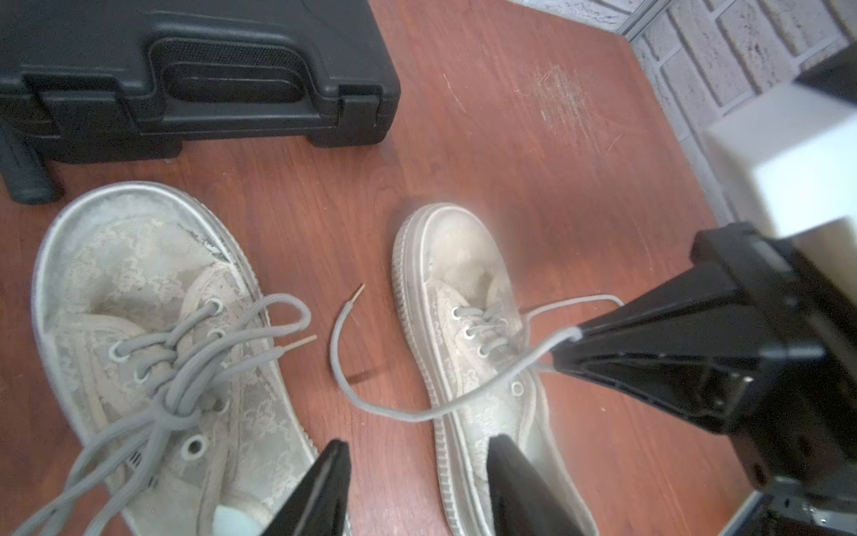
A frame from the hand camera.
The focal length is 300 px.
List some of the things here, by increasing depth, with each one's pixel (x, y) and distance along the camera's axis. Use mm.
1. white sneaker: [154, 329]; 154 mm
2. black plastic case: [81, 81]; 154 mm
3. white sneaker: [466, 333]; 213 mm

